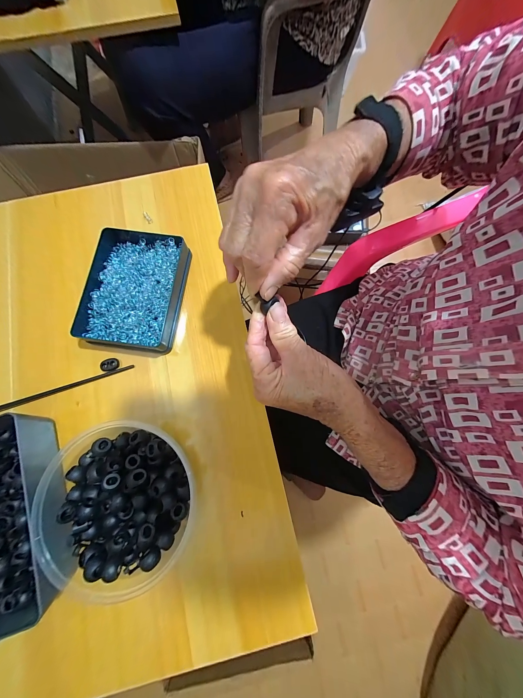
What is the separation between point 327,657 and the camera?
0.622 meters

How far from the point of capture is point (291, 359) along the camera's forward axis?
0.634ft

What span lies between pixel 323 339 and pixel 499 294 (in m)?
0.214

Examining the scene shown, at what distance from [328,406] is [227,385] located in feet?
0.458

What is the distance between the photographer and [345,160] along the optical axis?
171 millimetres

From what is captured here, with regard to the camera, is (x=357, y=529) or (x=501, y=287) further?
(x=357, y=529)

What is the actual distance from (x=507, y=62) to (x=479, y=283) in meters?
0.165

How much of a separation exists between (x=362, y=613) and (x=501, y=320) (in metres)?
0.922

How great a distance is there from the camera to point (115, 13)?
20.12 inches

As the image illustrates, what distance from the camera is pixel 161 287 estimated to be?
289 mm

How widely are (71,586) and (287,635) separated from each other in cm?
21.1

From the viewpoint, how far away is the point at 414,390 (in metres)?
0.253

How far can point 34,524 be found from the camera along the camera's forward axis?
209 millimetres

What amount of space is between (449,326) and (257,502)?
0.268 metres

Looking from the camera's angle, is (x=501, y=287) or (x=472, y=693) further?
(x=472, y=693)

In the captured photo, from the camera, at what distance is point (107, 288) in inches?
11.28

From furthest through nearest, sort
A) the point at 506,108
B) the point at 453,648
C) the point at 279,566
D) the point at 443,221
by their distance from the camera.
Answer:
the point at 453,648 > the point at 443,221 > the point at 279,566 > the point at 506,108

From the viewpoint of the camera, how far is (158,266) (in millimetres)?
296

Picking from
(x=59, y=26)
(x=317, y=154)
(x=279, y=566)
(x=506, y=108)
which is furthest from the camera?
(x=59, y=26)

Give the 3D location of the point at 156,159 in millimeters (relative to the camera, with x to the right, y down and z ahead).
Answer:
(-276, -498, 604)

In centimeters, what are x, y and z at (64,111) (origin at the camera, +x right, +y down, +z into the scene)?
(-78.3, -94.6, 91.6)

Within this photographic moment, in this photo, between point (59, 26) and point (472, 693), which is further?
point (472, 693)

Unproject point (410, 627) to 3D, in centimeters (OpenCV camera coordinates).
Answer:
(41.4, 77.0, 64.6)
